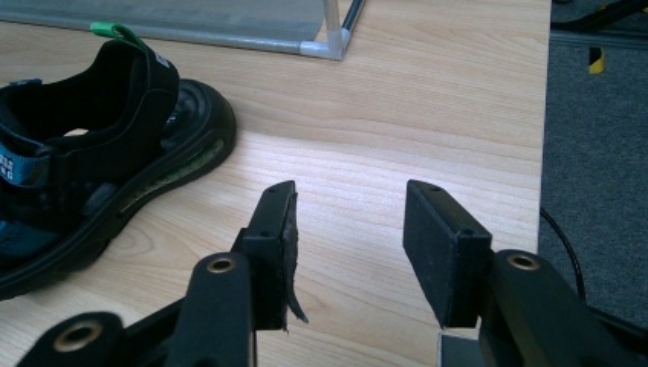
Looking at the point at <288, 350> and the point at <89, 277>, the one further back is the point at <89, 277>.
Comparing the point at <145, 269> with the point at <586, 248>, the object at greater depth is the point at <586, 248>.
Depth-wise, of the point at <268, 146> and the point at <500, 231>, the nearer is the point at <500, 231>.
Measured from the camera, the point at <569, 83> is 102.5 cm away.
From the point at <586, 248> to the point at <145, 269> it is 95.8 cm.
